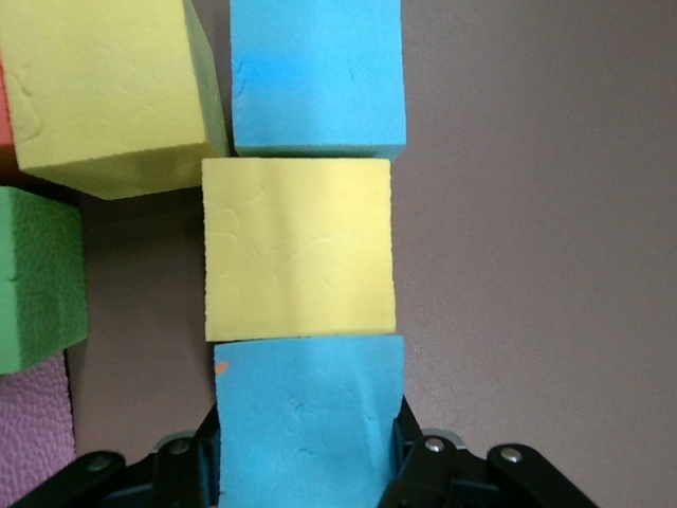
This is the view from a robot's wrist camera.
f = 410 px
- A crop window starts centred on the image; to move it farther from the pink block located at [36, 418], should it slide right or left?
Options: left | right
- right
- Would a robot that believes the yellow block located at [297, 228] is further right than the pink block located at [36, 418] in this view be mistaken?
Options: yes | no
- no
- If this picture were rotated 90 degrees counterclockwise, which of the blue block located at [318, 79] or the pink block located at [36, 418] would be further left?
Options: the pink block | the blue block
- the blue block
